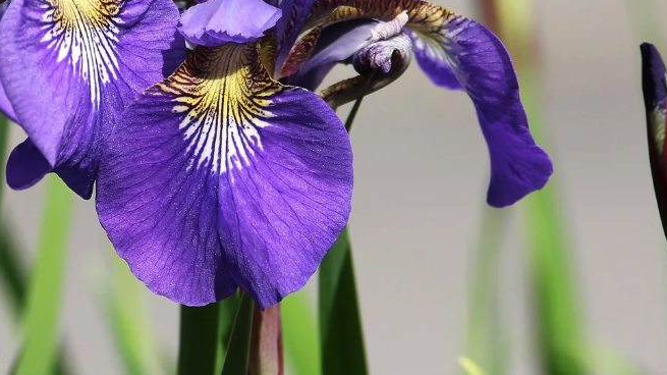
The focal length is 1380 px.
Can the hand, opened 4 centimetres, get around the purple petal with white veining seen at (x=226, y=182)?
no
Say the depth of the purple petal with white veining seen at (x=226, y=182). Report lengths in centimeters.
roughly 27.4 centimetres
